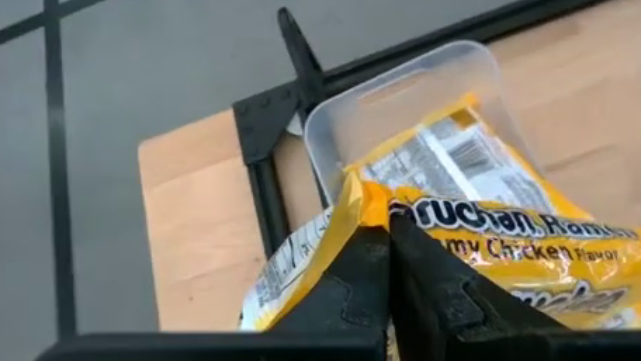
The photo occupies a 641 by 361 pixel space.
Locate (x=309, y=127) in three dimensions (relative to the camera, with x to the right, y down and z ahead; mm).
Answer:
(-8, -44, 376)

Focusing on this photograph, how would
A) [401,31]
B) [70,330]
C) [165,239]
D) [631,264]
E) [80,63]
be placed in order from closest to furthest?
1. [631,264]
2. [165,239]
3. [401,31]
4. [70,330]
5. [80,63]

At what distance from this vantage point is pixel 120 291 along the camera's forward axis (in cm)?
140.6

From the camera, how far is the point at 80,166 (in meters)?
1.56

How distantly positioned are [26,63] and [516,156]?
1956mm

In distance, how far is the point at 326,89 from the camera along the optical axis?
15.35 inches

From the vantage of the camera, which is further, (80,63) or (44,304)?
(80,63)

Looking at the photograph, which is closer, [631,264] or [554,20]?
[631,264]

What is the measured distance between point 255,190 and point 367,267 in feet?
1.03

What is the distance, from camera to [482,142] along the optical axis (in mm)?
308

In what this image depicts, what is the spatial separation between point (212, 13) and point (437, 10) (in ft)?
2.47

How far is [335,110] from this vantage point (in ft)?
1.29

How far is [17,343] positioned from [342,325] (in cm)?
176.1

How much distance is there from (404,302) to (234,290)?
32.8cm

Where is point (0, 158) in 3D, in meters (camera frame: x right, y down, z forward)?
(-1.136, -0.082, 1.673)

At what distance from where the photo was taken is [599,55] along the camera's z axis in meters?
0.34

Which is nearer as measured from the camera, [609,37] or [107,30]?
[609,37]

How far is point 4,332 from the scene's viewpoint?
1.49m

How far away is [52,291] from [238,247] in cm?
135.1

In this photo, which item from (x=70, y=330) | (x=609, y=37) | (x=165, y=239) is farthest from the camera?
(x=70, y=330)

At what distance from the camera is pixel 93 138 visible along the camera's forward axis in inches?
61.75

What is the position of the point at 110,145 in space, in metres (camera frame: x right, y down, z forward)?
(-0.694, -0.118, 1.542)

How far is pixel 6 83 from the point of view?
5.753 ft
